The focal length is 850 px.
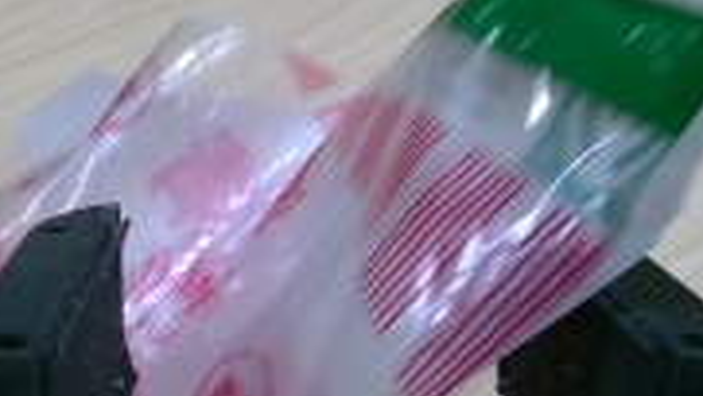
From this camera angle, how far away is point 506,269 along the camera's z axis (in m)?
0.08

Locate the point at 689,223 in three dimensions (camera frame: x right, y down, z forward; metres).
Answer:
(0.085, 0.007, 0.223)

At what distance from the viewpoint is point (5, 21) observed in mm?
305

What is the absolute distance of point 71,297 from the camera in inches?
3.11

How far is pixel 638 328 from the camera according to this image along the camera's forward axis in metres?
0.08

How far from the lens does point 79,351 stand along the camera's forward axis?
0.253ft

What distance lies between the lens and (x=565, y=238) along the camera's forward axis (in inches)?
3.11

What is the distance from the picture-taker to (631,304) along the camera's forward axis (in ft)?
0.27

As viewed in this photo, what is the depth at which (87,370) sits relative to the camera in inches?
3.08

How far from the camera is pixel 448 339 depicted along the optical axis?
7.9cm

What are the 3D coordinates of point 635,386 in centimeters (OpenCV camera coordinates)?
(2.5, 1.7, 7.7)
